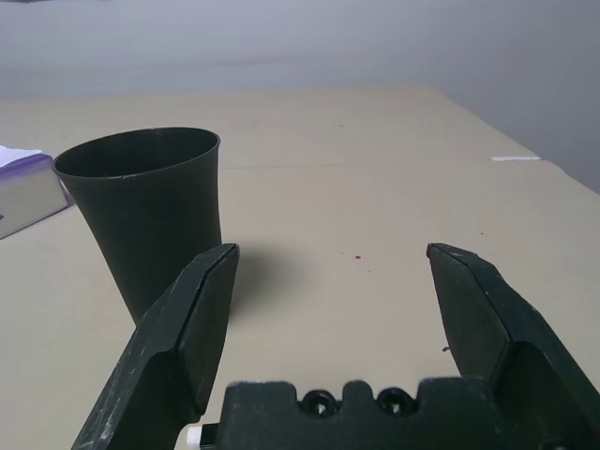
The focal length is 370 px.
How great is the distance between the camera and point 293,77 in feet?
3.17

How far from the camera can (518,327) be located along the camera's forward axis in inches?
3.07

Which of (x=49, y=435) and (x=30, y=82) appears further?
(x=30, y=82)

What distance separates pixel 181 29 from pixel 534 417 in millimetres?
1057

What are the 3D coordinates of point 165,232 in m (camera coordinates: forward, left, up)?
(0.185, 0.064, -0.005)

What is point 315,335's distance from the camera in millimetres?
225

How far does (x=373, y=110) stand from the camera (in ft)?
2.46

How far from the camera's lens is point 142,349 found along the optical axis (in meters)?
0.08

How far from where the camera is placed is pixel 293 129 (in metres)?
0.64

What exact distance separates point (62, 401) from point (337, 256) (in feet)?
0.65

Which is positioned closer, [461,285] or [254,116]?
[461,285]

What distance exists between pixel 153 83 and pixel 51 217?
72.4 cm

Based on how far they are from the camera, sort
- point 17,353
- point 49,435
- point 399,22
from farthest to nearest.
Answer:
point 399,22 → point 17,353 → point 49,435

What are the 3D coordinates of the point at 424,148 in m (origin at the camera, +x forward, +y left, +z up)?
(0.527, -0.185, 0.106)

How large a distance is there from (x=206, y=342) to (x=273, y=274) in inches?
7.42

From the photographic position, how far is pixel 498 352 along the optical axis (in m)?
0.08

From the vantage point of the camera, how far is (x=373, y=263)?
0.29 meters

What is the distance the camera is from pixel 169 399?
0.08 meters

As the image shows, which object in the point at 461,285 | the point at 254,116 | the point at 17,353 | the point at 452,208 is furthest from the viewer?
the point at 254,116

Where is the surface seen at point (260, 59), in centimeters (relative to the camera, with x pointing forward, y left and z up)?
(95.0, 8.7, 41.9)

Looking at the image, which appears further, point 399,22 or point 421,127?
point 399,22

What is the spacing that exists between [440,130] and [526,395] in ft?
1.94

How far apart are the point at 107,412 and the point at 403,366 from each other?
0.563ft
